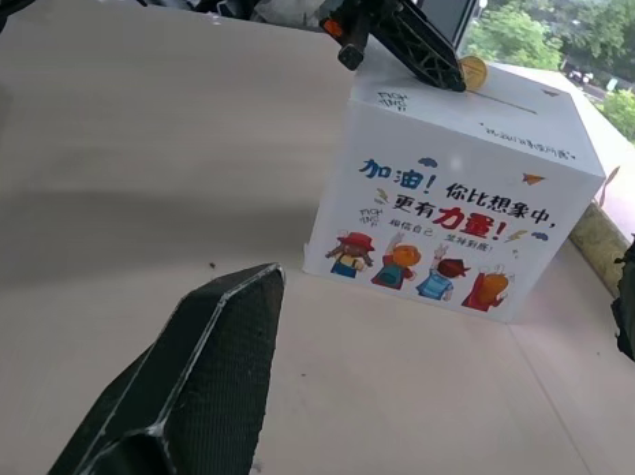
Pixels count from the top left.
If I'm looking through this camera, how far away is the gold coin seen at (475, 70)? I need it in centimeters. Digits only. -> 37.2
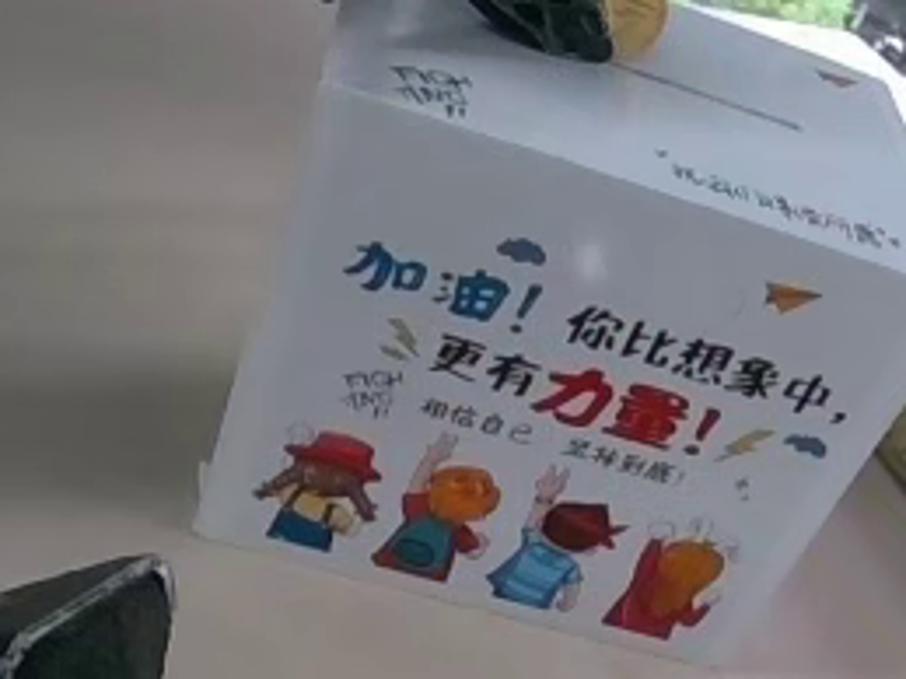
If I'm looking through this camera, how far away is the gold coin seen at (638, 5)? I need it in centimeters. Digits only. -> 37.5
